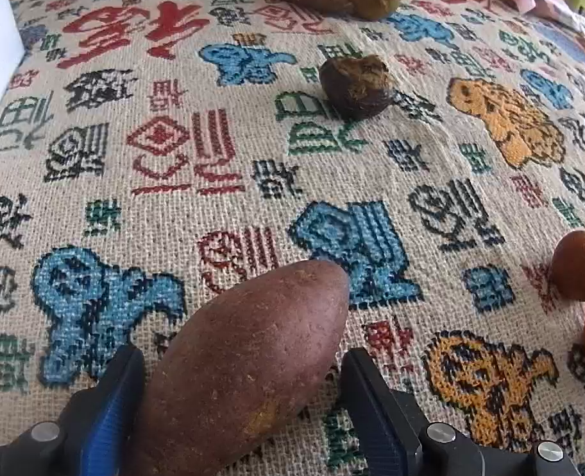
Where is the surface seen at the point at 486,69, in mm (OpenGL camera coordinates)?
(162, 136, -275)

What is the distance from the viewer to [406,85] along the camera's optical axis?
23.9 cm

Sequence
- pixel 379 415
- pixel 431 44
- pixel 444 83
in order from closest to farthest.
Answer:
pixel 379 415
pixel 444 83
pixel 431 44

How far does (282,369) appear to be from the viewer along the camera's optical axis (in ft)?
0.303

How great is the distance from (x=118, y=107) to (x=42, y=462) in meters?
0.191

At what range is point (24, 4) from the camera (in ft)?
1.051

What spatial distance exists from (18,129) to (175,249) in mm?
137

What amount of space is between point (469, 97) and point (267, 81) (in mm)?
138

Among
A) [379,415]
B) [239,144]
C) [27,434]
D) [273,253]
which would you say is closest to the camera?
[27,434]

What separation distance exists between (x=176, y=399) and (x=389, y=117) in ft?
0.609

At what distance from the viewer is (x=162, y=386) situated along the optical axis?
89mm

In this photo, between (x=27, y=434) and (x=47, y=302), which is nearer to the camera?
(x=27, y=434)

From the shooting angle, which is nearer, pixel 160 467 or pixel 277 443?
pixel 160 467

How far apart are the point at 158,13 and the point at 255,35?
0.322ft

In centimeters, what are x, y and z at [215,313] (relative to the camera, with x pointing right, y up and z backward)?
(-1.9, -1.9, -9.8)

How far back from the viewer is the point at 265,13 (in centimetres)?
28.9

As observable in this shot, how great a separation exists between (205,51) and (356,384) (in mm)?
228

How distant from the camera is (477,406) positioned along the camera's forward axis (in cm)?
12.2

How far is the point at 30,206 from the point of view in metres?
0.153

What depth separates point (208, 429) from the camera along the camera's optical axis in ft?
0.272

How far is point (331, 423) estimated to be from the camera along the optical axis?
11.6 cm

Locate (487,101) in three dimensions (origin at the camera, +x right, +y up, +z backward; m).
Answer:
(0.138, 0.094, -0.241)

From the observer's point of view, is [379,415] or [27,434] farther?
[379,415]
